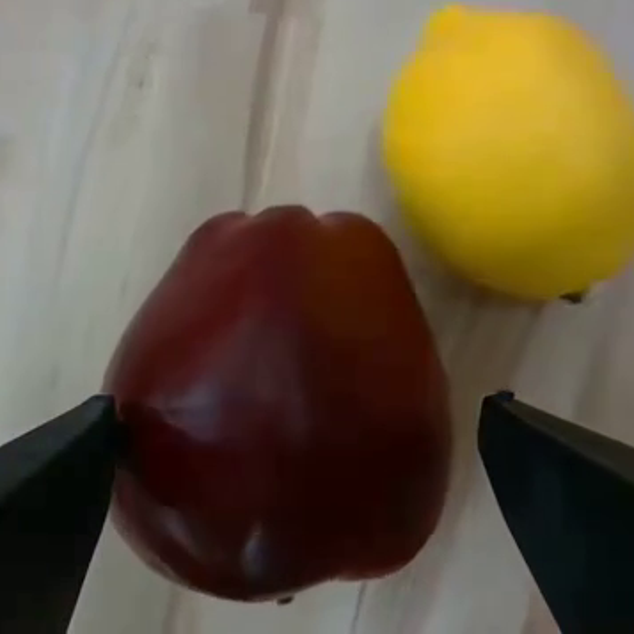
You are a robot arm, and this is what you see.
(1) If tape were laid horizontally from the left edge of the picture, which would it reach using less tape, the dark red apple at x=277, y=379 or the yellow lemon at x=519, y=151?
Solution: the dark red apple
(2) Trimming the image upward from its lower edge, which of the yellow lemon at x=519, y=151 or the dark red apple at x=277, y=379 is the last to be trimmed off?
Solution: the yellow lemon
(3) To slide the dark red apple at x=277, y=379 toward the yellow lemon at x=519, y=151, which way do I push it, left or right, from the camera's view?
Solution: right
